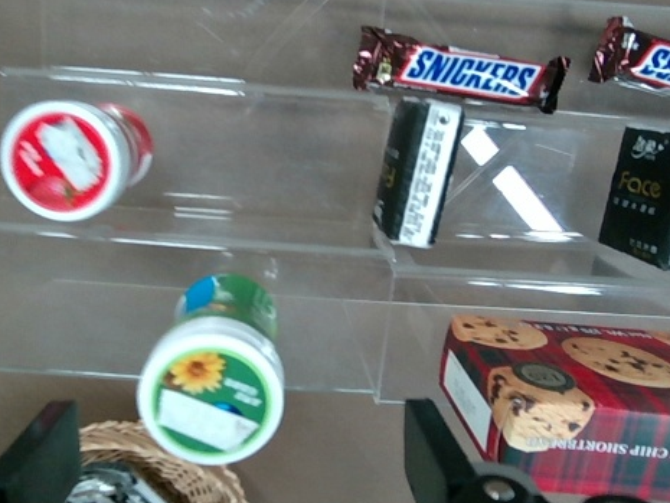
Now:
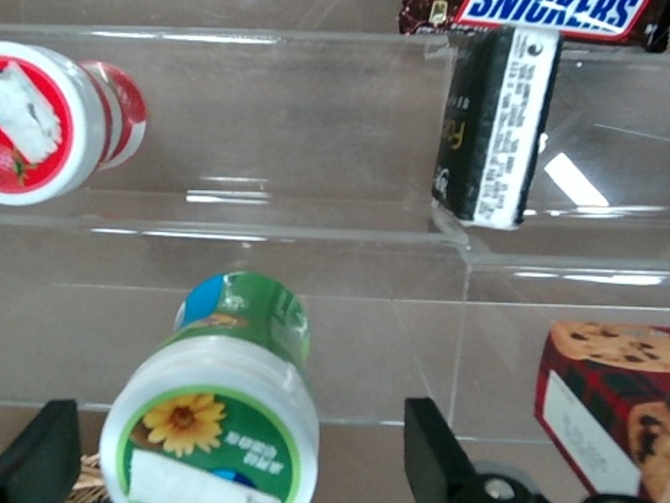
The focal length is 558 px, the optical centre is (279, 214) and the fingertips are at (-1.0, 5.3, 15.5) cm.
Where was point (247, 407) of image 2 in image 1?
[240, 362]
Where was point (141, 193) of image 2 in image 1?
[145, 209]
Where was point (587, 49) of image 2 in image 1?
[497, 107]
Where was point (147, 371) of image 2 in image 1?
[169, 338]
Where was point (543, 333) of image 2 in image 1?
[447, 324]
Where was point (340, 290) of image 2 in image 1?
[300, 290]
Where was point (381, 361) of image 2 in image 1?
[329, 342]
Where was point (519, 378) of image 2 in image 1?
[431, 358]
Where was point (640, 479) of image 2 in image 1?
[491, 414]
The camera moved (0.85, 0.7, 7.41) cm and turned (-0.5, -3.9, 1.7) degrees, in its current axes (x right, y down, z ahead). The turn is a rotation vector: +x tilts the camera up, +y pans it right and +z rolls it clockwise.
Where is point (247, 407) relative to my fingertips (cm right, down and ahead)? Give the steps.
Same point in image 1: (240, 362)
Lens distortion: small
Corrected for the turn = (240, 362) rotated by (0.5, 3.9, -1.7) degrees = (282, 357)
Parallax in y = 357 − 407 = -50 px
Pixels from centre = 357 − 214 = 143 px
Depth = (focal length × move down − pixels from centre × move ahead) / parallax = (558 × 0.7 − 143 × 7.41) / (-50) = (390.6 − 1059.63) / (-50) = -669.03 / (-50) = 13.4 cm
Right of the camera = (x − centre x) × depth / focal length = (247 − 279) × 13.4 / 558 = -0.8 cm
Down from the camera = (y − centre y) × depth / focal length = (407 − 214) × 13.4 / 558 = 4.6 cm
Offset = (right, down, depth) − fingertips = (-0.8, 4.6, 13.4) − (-1.0, 5.3, 15.5) = (0.2, -0.7, -2.1) cm
Between the fingers? yes
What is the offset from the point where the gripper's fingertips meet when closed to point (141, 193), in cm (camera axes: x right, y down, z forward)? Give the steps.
Same point in image 1: (145, 209)
Lens distortion: small
Corrected for the turn = (145, 209) rotated by (0.5, 3.9, -1.7) degrees = (184, 208)
Parallax in x = 184 − 141 = 43 px
Pixels from centre = 184 − 279 = -95 px
Depth = (focal length × move right − pixels from centre × move ahead) / parallax = (558 × 0.85 − (-95) × 7.41) / 43 = (474.3 − (-703.95)) / 43 = 1178.25 / 43 = 27.4 cm
Right of the camera = (x − centre x) × depth / focal length = (141 − 279) × 27.4 / 558 = -6.8 cm
Down from the camera = (y − centre y) × depth / focal length = (193 − 214) × 27.4 / 558 = -1.0 cm
Offset = (right, down, depth) − fingertips = (-6.8, -1.0, 27.4) − (-1.0, 5.3, 15.5) = (-5.8, -6.3, 11.9) cm
Between the fingers? no
